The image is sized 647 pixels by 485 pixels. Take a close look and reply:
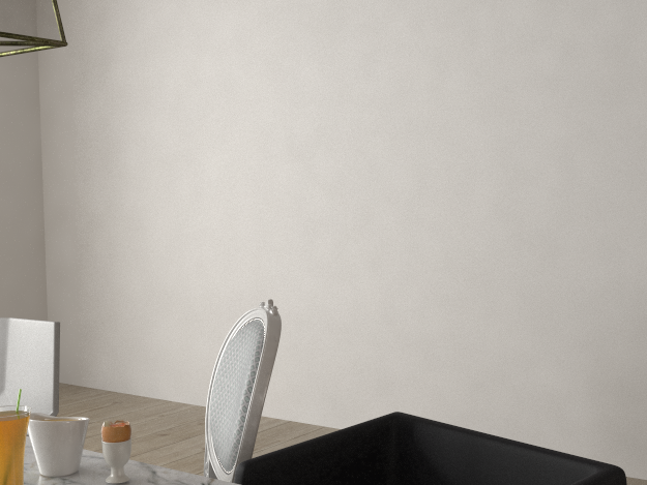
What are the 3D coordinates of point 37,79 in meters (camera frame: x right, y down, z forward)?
(-1.62, -0.93, 5.23)

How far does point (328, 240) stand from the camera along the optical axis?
162 inches

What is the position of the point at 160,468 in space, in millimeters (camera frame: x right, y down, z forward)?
(-287, 400, 1613)

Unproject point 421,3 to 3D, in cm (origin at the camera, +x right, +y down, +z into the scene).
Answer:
(40, -98, 378)

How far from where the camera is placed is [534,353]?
357 cm

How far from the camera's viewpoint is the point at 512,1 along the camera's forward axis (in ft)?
11.7

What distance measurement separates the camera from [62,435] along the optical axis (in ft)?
5.10

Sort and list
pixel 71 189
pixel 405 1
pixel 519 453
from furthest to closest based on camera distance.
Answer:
1. pixel 71 189
2. pixel 405 1
3. pixel 519 453

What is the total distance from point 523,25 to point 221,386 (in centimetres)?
212

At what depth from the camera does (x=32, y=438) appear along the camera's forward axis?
61.7 inches

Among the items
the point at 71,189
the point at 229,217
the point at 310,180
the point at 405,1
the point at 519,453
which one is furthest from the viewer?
the point at 71,189

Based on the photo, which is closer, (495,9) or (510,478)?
(510,478)

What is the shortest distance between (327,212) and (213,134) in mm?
772

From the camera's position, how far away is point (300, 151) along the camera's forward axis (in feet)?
13.7

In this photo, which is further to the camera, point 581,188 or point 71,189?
point 71,189

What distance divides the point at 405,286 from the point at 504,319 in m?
0.47

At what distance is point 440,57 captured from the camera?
3.75 m

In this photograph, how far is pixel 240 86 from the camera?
172 inches

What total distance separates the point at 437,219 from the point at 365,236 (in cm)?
36

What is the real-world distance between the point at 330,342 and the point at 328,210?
1.96ft

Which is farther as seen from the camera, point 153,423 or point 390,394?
point 153,423

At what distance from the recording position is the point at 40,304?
5.26 meters

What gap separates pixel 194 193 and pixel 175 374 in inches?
37.2
